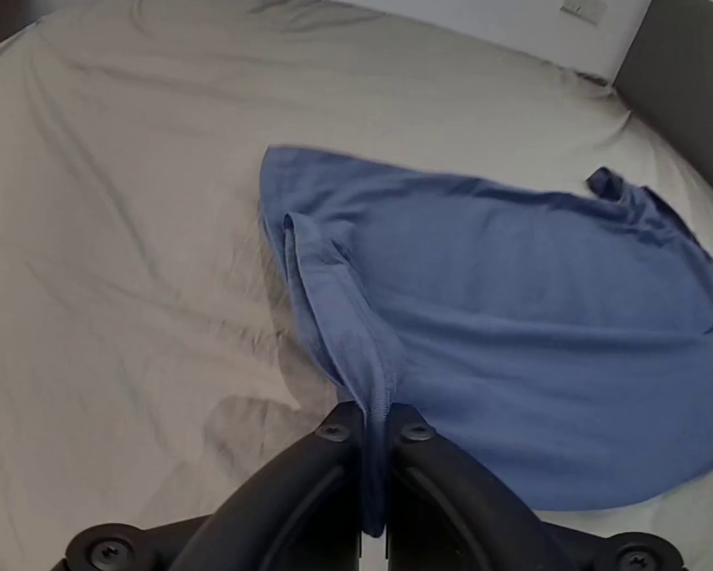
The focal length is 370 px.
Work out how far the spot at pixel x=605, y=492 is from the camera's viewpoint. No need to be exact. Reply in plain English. Its depth is about 201 millimeters.
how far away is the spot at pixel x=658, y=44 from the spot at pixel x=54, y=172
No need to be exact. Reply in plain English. Best guess: 1583 millimeters.
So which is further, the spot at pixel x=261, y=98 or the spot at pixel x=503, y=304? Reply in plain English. Farther: the spot at pixel x=261, y=98
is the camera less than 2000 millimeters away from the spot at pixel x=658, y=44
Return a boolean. true
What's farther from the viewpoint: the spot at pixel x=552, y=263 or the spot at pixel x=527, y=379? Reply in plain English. The spot at pixel x=552, y=263 is the farther one.
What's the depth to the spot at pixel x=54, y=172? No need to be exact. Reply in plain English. 294 millimeters from the camera.
